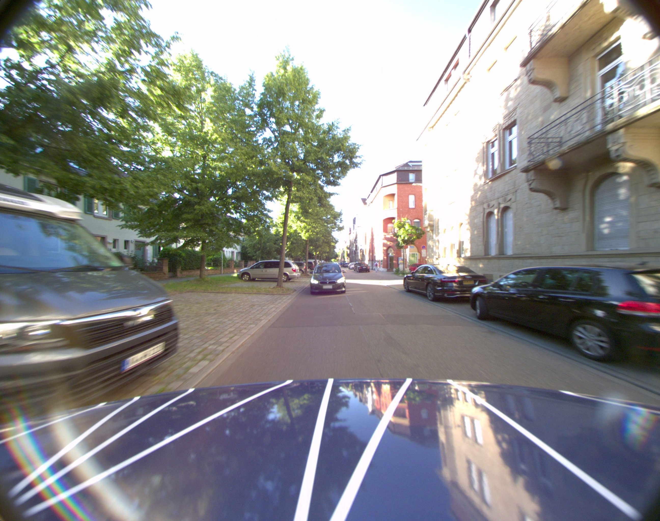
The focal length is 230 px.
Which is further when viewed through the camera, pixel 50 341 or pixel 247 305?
pixel 247 305

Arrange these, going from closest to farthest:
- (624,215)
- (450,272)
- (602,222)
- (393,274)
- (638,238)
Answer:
(638,238) < (624,215) < (602,222) < (450,272) < (393,274)

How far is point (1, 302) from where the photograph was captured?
1931 millimetres

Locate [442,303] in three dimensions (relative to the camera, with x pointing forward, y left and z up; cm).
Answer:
(927, -447, -162)

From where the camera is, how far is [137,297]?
9.73 feet

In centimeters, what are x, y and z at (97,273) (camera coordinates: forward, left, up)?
(310, 312, -14)

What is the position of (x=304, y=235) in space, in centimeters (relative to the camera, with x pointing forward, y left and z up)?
(2186, 248, 259)

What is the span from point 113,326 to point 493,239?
13.3 m

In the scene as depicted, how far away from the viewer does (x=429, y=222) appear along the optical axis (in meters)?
17.7

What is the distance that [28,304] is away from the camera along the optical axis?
6.64 ft

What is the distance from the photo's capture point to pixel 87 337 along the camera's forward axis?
6.86 ft

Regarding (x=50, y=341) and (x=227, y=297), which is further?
(x=227, y=297)

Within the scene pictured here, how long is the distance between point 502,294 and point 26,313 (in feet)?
24.1

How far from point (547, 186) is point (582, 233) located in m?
1.72

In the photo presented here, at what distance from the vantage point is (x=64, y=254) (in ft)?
9.50

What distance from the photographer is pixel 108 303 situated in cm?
255

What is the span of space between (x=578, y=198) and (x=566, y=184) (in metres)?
0.56

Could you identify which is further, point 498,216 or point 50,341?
point 498,216

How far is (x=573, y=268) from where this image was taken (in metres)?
7.14

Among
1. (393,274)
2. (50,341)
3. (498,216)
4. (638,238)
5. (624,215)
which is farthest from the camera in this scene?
(393,274)

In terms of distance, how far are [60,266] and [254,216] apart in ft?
45.4

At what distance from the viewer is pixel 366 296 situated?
1128cm

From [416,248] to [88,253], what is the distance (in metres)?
34.7
